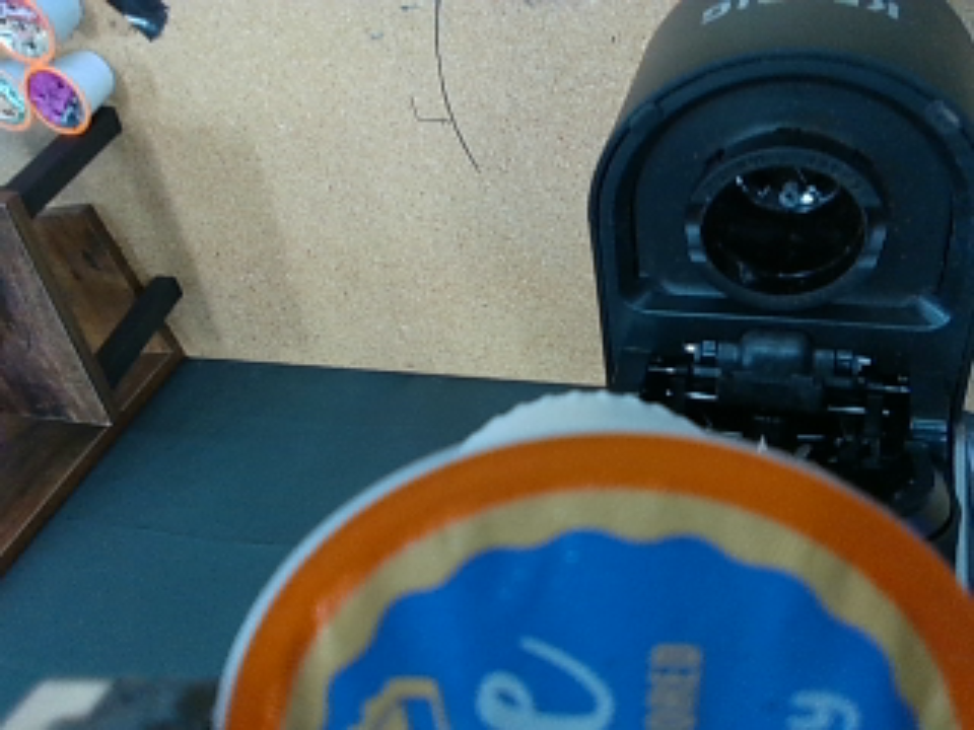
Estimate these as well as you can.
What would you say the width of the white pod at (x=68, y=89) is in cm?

Around 6.0 centimetres.

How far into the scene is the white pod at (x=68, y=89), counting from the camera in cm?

Around 63.7 centimetres.

